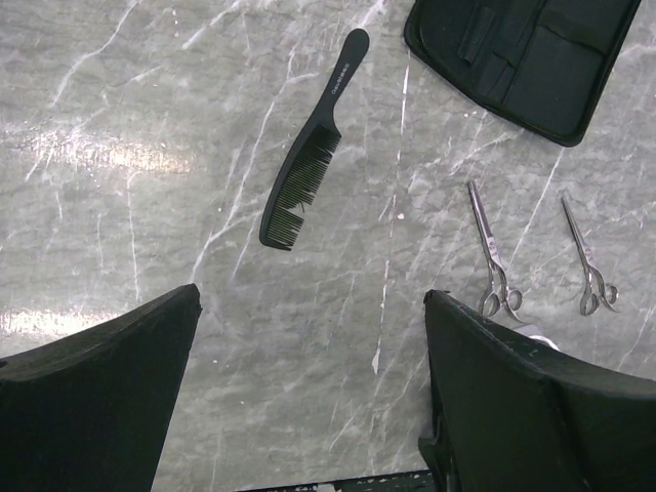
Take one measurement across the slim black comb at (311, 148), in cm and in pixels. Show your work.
True size ≈ 20.6 cm
Opposite edges: (269, 246), (364, 31)
Apparent size = √((364 − 269)² + (246 − 31)²) = 235 px
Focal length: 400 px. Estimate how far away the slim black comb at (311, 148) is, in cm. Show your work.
Depth = focal length × true size / apparent size = 400 × 20.6 / 235 = 35.1 cm
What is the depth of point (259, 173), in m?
0.333
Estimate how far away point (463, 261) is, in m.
0.404
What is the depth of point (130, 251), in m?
0.307
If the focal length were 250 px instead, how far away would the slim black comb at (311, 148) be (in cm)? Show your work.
Depth = focal length × true size / apparent size = 250 × 20.6 / 235 = 21.9 cm
